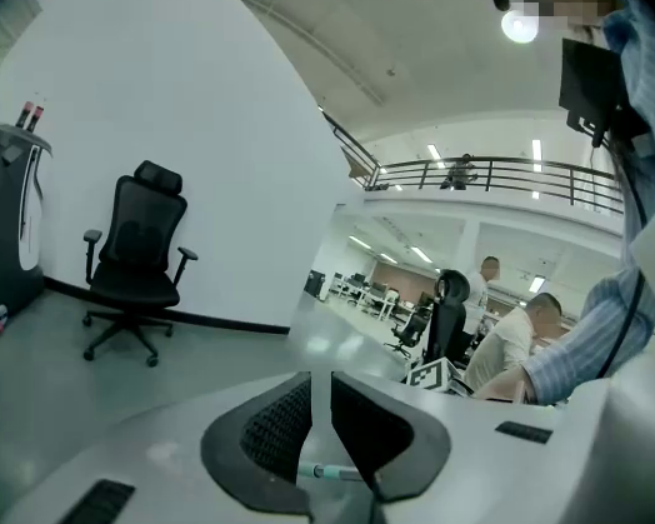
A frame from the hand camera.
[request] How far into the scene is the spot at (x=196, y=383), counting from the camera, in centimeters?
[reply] 84.4
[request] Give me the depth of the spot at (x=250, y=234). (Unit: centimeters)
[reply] 160.9
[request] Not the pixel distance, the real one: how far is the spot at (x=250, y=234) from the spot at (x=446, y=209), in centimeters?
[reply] 296.5
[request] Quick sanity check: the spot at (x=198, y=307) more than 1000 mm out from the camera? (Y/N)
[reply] Y
